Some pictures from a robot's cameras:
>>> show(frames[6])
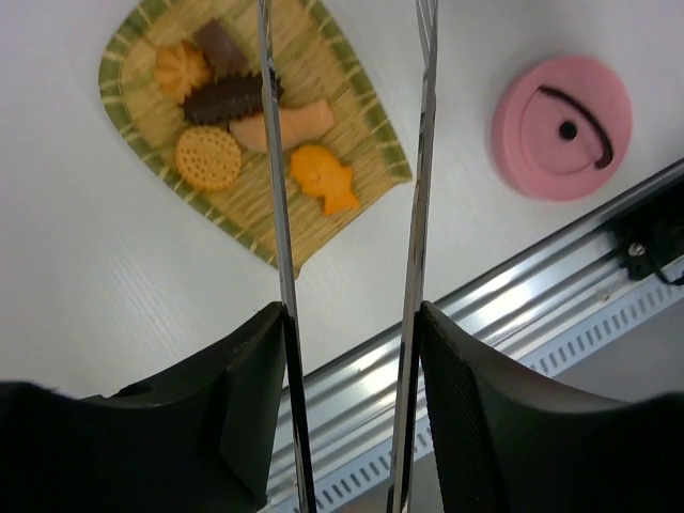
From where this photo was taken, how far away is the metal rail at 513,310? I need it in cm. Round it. About 40 centimeters
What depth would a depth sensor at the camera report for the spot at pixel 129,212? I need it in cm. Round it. About 33 centimeters
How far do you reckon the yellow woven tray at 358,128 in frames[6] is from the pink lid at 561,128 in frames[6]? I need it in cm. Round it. About 18 centimeters
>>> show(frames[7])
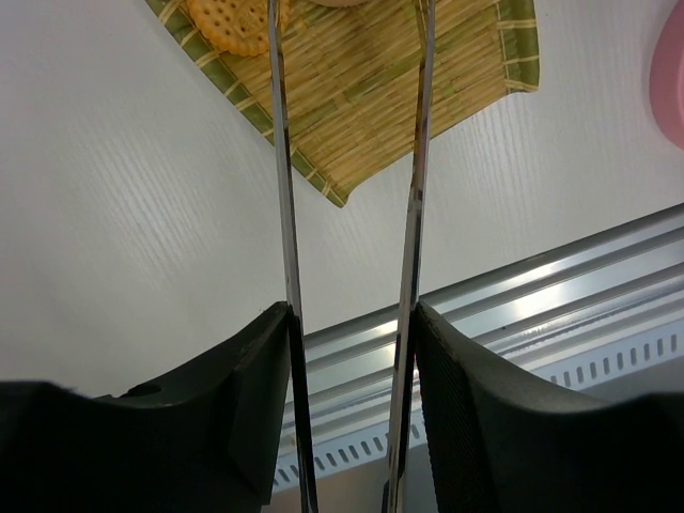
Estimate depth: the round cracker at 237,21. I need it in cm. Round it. About 19 centimeters
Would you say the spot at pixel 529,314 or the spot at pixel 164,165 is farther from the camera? The spot at pixel 529,314
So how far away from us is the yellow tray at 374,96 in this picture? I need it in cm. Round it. About 22 centimeters
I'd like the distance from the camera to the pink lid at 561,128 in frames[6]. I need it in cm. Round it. About 36 centimeters
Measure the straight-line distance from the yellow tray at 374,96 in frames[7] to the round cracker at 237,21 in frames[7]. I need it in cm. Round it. About 8 centimeters
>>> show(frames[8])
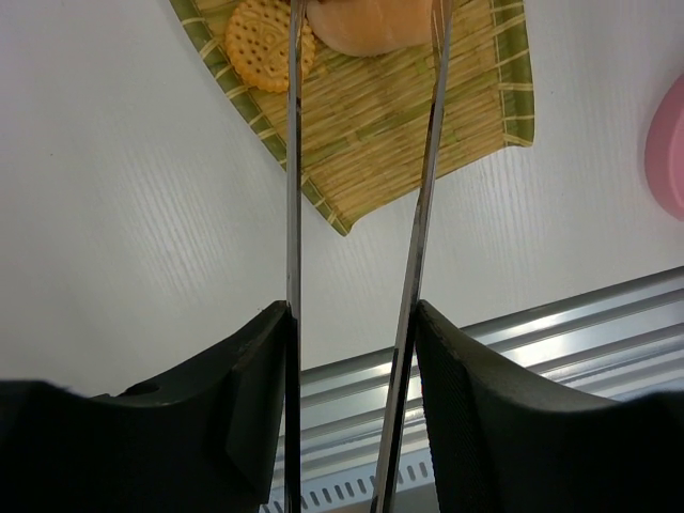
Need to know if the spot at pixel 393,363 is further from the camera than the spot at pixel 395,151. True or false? True
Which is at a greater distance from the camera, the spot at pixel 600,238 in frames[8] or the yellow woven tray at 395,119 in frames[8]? The spot at pixel 600,238 in frames[8]
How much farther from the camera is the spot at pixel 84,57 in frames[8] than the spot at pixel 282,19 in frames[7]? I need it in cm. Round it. 4 centimeters
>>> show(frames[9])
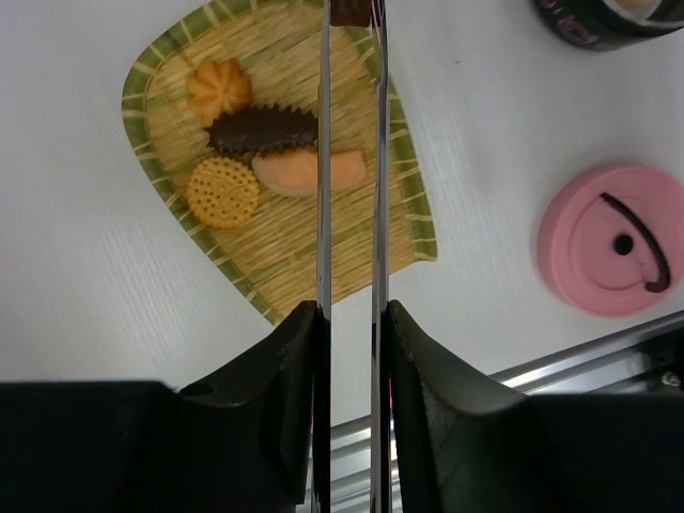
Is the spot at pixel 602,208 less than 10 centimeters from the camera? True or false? False
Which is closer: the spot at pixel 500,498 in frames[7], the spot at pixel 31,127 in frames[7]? The spot at pixel 500,498 in frames[7]
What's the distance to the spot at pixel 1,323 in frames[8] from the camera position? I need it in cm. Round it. About 30 centimeters
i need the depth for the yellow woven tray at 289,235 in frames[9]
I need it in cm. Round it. About 30 centimeters
